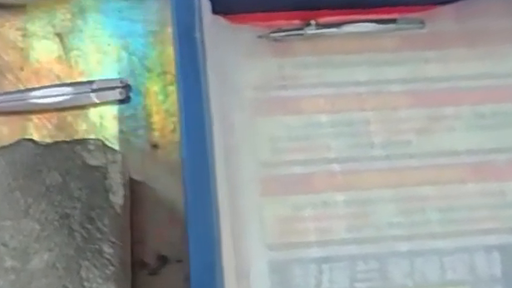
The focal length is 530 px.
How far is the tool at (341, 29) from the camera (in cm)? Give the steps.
Edges: (262, 33), (425, 21)
True size across the line of sight ≈ 10.4 cm
Size in pixels = √((425 − 262)² + (33 − 21)²) = 163 px
Depth = focal length × true size / size in pixels = 530 × 10.4 / 163 = 33.8 cm
